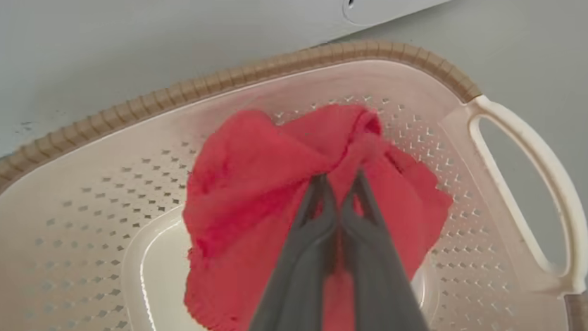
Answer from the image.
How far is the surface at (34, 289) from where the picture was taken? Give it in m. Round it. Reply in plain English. The surface at (34, 289) has a depth from the camera of 0.21 meters.
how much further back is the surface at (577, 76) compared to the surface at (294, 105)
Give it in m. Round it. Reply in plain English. With the surface at (294, 105) set to zero depth, the surface at (577, 76) sits at 0.11 meters.
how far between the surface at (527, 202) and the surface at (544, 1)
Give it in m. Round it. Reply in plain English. The vector from the surface at (527, 202) to the surface at (544, 1) has a length of 0.25 meters.
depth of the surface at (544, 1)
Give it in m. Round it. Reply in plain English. Looking through the camera, the surface at (544, 1) is about 0.37 meters away.
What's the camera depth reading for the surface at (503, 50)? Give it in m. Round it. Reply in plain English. The camera is separated from the surface at (503, 50) by 0.36 meters.
